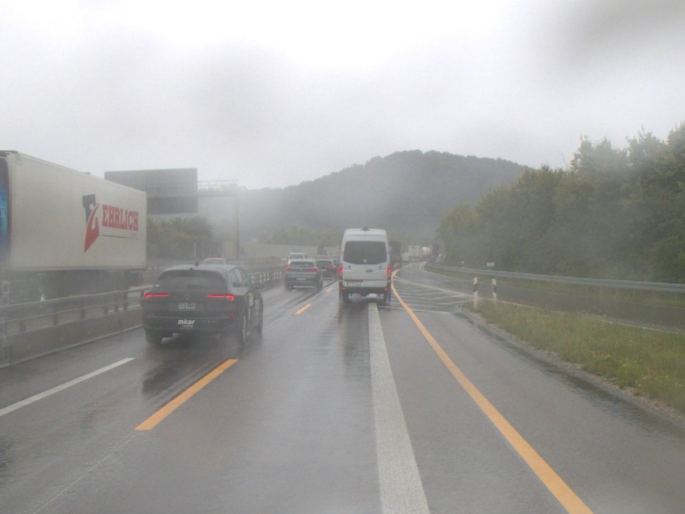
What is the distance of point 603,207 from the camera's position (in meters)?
50.4

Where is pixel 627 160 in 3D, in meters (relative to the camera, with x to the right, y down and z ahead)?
(15.45, -4.95, 48.74)

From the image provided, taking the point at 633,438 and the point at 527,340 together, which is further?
the point at 527,340

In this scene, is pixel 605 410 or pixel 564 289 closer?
pixel 605 410

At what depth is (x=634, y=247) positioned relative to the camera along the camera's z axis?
47.2 meters

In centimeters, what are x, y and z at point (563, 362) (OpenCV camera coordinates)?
(356, 162, 1449)

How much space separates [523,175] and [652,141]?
19.9 m

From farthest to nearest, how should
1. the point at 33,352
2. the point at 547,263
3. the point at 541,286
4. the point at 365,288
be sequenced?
the point at 547,263 → the point at 541,286 → the point at 365,288 → the point at 33,352

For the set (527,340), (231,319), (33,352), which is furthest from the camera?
(527,340)

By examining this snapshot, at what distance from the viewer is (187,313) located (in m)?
15.4

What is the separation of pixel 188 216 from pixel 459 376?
567cm

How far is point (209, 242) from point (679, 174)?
114ft

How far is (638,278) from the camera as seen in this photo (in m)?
45.3

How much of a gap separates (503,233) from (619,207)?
25883mm

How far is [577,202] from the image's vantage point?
180 ft

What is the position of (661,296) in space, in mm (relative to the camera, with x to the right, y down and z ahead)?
(15052, 1787, 42424)

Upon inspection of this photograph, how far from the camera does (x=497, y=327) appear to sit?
2159 cm

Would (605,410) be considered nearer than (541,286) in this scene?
Yes

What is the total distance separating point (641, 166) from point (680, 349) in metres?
34.0

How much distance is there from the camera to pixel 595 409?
9.44 meters

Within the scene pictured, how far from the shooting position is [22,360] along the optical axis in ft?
43.3

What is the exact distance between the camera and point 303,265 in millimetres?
45651

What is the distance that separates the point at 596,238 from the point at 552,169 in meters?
16.2
